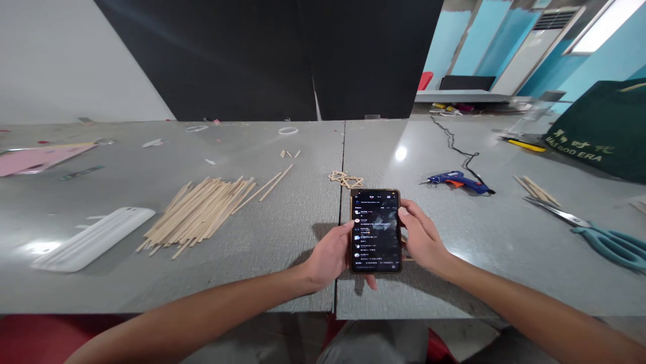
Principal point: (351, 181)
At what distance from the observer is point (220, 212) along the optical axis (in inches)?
14.68

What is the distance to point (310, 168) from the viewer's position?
510mm

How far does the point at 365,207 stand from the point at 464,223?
0.804 ft

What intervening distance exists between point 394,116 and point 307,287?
0.921 metres

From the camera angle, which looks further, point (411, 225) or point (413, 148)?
point (413, 148)

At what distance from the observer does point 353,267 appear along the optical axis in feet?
0.806

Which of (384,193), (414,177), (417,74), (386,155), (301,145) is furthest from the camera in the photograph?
(417,74)

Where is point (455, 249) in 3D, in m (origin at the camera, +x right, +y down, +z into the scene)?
(0.191, 0.166, 0.302)

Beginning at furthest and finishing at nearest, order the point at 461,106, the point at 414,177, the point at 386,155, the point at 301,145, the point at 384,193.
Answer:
the point at 461,106 → the point at 301,145 → the point at 386,155 → the point at 414,177 → the point at 384,193

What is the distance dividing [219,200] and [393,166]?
1.584 feet

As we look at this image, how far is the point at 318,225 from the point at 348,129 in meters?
0.597

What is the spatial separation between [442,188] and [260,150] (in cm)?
62.6

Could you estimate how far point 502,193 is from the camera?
0.427 m

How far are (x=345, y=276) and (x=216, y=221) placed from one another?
311 mm

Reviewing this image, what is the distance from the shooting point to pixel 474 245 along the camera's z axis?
1.014ft

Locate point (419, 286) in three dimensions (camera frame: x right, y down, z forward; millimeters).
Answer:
(105, 218, 256)

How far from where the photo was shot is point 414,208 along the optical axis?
255mm

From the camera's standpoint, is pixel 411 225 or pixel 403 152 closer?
pixel 411 225

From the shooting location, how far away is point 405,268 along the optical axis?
0.915 feet

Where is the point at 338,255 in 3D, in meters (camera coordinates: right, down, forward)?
(-0.020, 0.143, 0.239)

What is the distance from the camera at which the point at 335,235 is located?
22.6 cm

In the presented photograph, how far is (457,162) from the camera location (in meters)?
0.536

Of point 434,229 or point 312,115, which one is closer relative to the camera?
point 434,229
